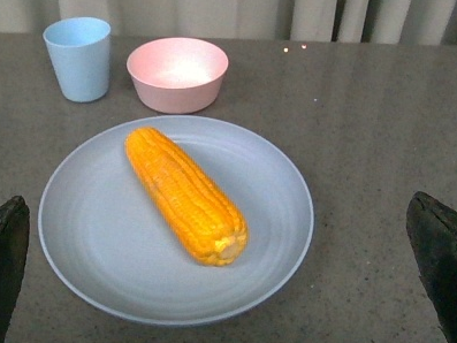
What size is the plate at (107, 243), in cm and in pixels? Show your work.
Real size ≈ 22.0 cm
Edge pixels: (38, 220), (312, 220)
Size in pixels = 312 - 38 = 274 px
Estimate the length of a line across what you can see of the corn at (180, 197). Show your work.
Real size ≈ 4.7 cm
Edge pixels: (162, 214), (206, 175)
Size in pixels = √((206 - 162)² + (214 - 175)²) = 59 px
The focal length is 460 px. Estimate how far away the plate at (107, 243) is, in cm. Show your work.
Distance = focal length · real size / size in pixels = 460 · 22.0 / 274 = 36.9 cm
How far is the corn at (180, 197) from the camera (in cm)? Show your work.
Distance = focal length · real size / size in pixels = 460 · 4.7 / 59 = 36.6 cm
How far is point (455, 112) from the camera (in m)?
0.545
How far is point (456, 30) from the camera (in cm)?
71.0
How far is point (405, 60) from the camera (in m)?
0.654
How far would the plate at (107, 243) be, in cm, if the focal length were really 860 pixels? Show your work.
Distance = focal length · real size / size in pixels = 860 · 22.0 / 274 = 69.1 cm
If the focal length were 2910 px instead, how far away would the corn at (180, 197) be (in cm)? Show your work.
Distance = focal length · real size / size in pixels = 2910 · 4.7 / 59 = 231.8 cm
